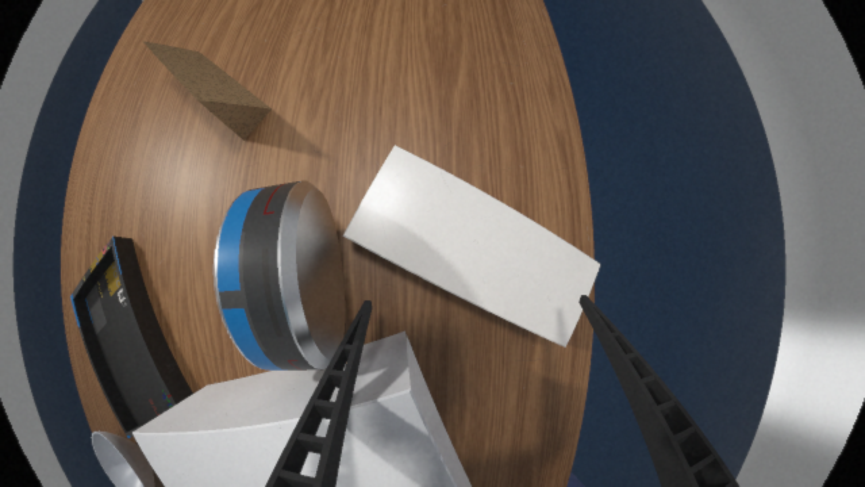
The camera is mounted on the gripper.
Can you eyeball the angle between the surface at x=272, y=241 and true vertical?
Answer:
74 degrees
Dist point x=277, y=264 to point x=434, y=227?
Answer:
8.4 centimetres
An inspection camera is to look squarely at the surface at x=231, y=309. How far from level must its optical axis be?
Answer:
78 degrees
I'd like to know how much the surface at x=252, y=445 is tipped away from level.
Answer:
0 degrees
